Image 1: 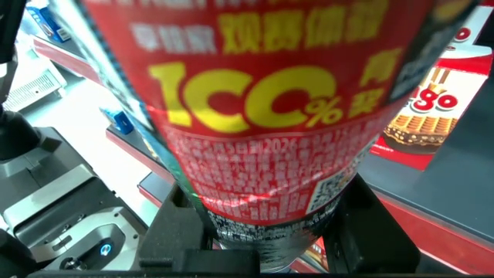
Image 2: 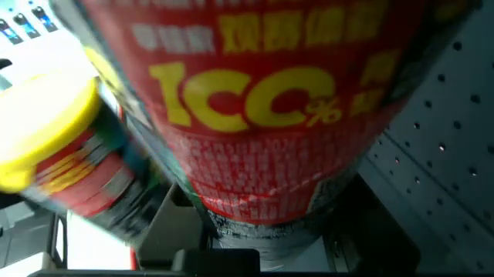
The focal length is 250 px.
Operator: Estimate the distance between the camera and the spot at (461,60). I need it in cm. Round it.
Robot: 14
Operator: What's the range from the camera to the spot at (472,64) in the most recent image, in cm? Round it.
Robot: 13
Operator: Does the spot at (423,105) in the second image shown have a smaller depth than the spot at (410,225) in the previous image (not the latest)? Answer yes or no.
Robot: Yes.
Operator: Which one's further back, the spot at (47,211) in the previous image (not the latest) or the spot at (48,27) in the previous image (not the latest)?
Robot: spot at (48,27) in the previous image (not the latest)
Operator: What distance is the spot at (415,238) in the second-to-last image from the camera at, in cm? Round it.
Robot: 27
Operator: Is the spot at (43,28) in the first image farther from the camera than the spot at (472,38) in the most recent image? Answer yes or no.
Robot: Yes.
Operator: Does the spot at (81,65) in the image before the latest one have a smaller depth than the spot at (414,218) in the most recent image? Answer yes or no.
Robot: No.
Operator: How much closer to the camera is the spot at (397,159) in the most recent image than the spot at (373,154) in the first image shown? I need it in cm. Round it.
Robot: 8
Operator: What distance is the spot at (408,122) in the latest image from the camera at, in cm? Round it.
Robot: 20
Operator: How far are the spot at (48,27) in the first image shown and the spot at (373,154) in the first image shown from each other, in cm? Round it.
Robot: 87
